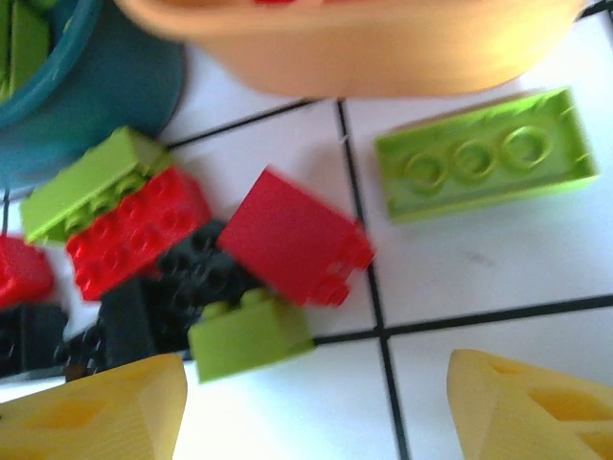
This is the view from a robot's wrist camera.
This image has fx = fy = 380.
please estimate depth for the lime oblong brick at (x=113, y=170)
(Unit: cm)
15
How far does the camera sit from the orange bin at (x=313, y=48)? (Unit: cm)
11
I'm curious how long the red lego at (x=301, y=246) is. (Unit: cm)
4
